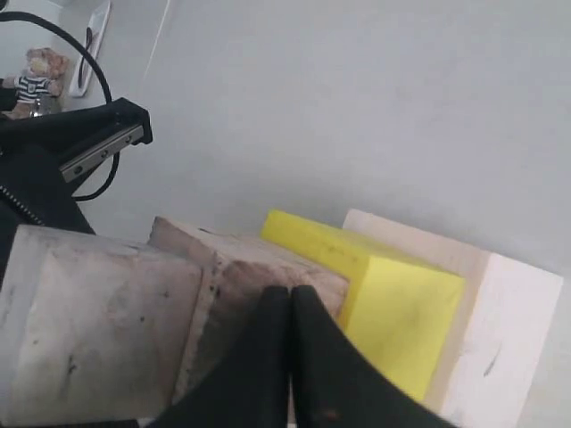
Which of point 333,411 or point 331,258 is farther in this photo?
point 331,258

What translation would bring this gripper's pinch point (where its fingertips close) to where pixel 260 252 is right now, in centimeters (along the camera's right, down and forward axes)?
(-0.9, -1.6, 1.6)

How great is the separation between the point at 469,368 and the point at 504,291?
34 millimetres

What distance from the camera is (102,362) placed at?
104 mm

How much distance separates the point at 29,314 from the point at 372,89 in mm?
302

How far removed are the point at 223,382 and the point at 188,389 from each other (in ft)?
0.15

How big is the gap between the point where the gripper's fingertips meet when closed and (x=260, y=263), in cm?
1.7

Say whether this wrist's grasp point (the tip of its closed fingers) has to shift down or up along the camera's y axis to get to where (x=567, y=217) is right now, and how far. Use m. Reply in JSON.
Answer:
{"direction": "up", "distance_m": 0.023}

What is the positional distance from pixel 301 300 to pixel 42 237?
6.1 cm

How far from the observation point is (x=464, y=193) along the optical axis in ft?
0.89

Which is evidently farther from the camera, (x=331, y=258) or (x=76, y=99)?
(x=76, y=99)

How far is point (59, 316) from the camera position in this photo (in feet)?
0.32

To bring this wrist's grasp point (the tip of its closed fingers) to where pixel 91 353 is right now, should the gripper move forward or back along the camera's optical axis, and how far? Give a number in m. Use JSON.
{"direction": "back", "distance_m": 0.018}

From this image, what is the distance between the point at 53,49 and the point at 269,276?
1698mm

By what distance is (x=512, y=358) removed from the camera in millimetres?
196

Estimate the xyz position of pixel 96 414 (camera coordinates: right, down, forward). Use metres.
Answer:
(-0.044, 0.051, 0.104)

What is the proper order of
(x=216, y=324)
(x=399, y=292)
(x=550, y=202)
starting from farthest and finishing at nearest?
(x=550, y=202)
(x=399, y=292)
(x=216, y=324)

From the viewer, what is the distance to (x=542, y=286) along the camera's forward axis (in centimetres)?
20.4

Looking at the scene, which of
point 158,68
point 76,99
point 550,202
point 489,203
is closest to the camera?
point 550,202

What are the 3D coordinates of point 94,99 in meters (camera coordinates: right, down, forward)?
(-0.422, -0.214, 0.982)

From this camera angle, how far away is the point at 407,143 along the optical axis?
31.1 centimetres

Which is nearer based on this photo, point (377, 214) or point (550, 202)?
point (550, 202)

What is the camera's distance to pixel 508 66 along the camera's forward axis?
26.8cm

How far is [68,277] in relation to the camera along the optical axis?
9.7 cm

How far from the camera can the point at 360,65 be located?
363 mm

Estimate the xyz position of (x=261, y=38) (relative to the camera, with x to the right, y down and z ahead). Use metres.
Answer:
(-0.025, -0.175, 0.491)

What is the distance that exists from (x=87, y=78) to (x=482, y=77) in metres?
1.00
